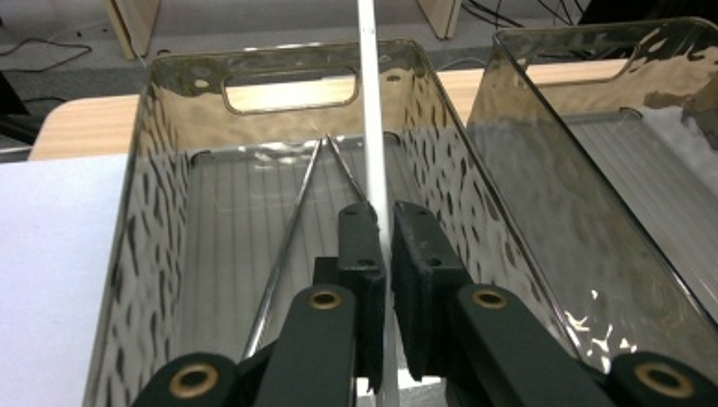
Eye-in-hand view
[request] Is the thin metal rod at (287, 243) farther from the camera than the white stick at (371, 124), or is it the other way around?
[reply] I'd go with the thin metal rod.
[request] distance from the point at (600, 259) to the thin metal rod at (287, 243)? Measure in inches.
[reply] approx 6.3in
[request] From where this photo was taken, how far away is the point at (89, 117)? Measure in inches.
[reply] I'd estimate 13.0in.
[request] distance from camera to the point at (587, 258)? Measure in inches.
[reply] About 7.6in.
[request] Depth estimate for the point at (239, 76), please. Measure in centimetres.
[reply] It's 24.2cm away.
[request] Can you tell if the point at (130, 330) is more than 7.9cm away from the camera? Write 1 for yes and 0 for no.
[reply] 1
